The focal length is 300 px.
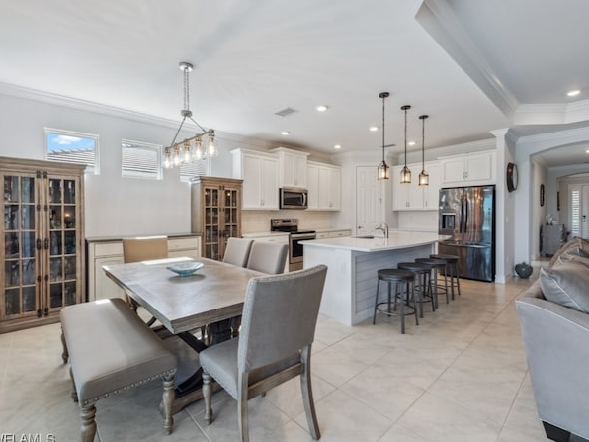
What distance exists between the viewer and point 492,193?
509 cm

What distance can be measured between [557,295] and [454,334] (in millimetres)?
1611

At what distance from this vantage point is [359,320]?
11.2ft

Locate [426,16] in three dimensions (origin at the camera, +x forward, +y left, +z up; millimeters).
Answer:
(2173, -984, 1526)

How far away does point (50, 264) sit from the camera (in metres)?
3.36

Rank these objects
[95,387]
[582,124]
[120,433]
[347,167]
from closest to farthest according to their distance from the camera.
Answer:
[95,387] → [120,433] → [582,124] → [347,167]

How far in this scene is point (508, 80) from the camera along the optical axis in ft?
11.9

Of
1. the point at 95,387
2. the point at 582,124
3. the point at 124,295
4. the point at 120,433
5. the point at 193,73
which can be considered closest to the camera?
the point at 95,387

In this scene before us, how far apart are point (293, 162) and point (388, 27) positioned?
3769 mm

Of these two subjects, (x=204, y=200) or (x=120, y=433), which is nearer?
(x=120, y=433)

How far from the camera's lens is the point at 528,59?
10.1ft

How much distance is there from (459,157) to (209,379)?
18.7ft

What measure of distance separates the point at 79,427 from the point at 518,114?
6240 millimetres

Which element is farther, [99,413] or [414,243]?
[414,243]

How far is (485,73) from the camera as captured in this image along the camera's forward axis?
3237mm

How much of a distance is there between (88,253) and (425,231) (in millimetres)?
6012

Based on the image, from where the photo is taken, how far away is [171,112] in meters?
4.13

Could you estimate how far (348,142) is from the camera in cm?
590

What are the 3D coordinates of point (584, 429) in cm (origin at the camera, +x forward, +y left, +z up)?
(153, -148, -106)

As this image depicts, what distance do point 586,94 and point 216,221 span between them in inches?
219

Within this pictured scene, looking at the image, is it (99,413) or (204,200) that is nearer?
(99,413)

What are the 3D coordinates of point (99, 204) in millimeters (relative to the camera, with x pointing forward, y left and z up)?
(3945, 2599, 227)

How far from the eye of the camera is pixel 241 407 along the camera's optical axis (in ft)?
4.68
